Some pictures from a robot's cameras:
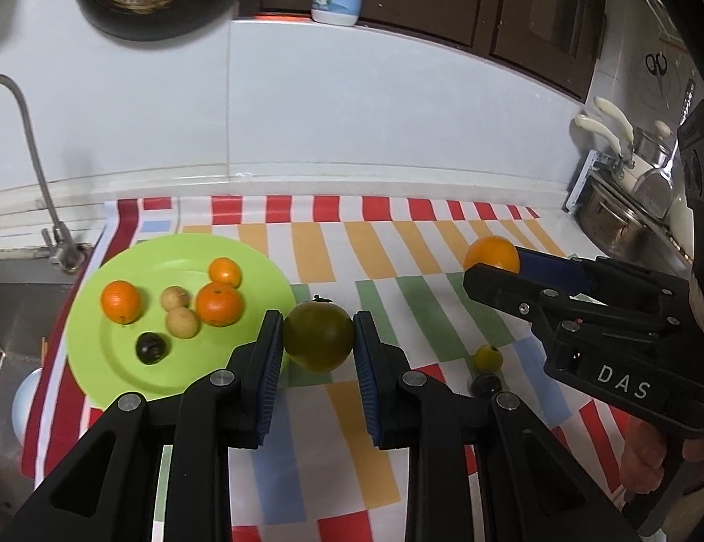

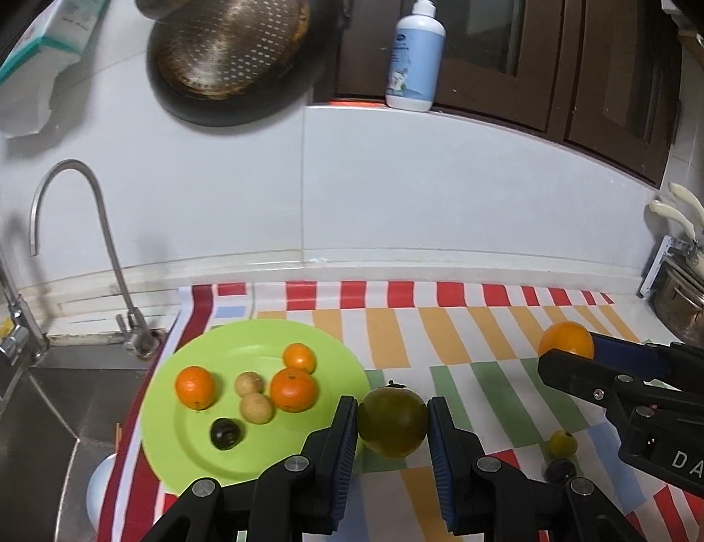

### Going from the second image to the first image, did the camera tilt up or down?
down

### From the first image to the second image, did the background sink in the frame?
yes

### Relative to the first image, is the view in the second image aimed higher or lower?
higher

